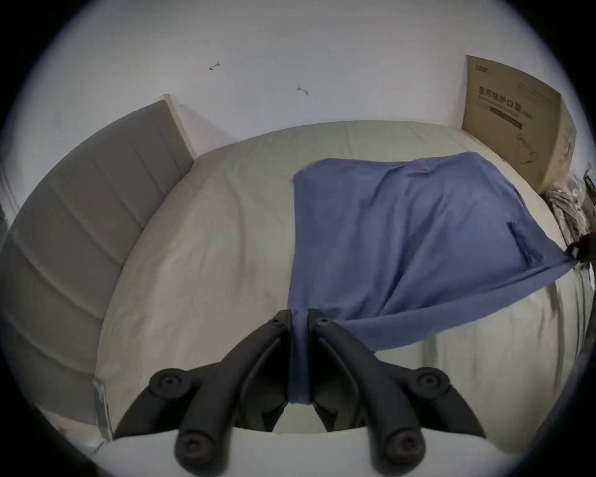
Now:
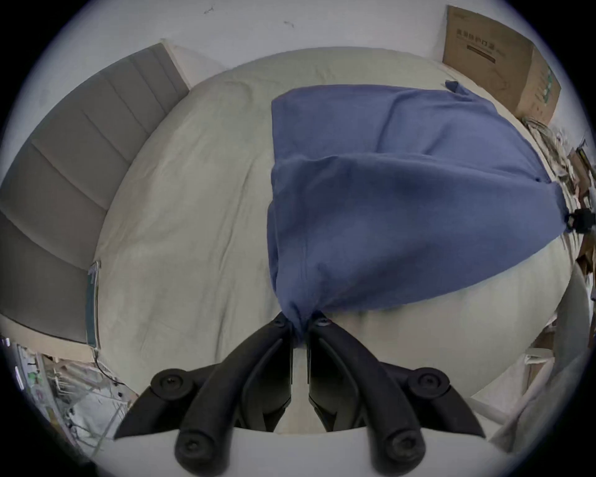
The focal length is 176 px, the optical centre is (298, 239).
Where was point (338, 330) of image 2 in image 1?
on the gripper
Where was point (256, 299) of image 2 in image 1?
out of view
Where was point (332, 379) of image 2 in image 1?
on the gripper
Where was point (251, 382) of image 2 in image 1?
on the gripper
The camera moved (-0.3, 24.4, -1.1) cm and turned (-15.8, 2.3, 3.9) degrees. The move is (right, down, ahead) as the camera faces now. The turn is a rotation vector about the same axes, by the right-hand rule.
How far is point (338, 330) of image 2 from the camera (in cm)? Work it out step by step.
In image 1: it moves with the camera, so can't triangulate
Depth ≈ 8.0 cm
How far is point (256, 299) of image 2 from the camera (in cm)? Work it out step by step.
In image 1: out of view, so can't triangulate
Depth ≈ 12.5 cm
